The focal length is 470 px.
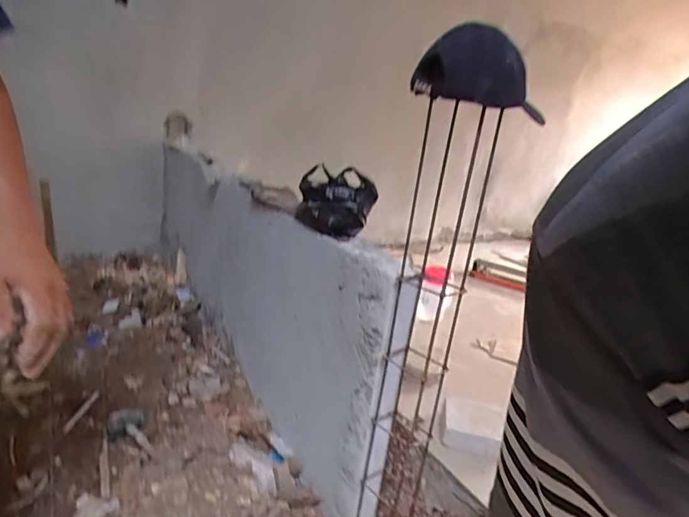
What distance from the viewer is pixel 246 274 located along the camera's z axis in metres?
2.03

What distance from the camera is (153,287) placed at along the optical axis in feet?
7.88

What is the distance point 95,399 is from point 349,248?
92.6 centimetres

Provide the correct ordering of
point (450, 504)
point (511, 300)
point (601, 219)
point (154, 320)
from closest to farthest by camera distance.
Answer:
1. point (601, 219)
2. point (450, 504)
3. point (154, 320)
4. point (511, 300)

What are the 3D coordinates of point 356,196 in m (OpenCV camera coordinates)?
(0.028, -0.153, 1.146)

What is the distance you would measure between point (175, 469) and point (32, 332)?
89.4cm

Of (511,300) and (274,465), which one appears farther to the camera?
(511,300)

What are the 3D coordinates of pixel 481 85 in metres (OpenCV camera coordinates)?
(0.214, -0.269, 0.729)

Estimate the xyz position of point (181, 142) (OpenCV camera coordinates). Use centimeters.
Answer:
(-82.2, -58.7, 236.2)

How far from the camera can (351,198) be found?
113.8 cm

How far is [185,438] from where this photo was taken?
50.81 inches

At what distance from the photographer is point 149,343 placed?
1840mm

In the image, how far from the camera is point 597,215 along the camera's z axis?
178 millimetres

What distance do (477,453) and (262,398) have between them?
0.69 meters

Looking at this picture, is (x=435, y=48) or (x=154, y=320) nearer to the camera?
(x=435, y=48)

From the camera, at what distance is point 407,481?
141.0 centimetres

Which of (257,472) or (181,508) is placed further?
(257,472)

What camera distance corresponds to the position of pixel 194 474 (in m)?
1.19

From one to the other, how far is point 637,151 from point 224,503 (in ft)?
4.00

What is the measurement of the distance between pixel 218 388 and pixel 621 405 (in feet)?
5.05

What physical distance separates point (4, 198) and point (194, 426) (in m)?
1.05

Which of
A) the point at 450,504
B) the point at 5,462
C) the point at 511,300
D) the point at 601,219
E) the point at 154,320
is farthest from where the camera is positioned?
the point at 511,300

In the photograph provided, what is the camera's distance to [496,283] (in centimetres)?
278.8
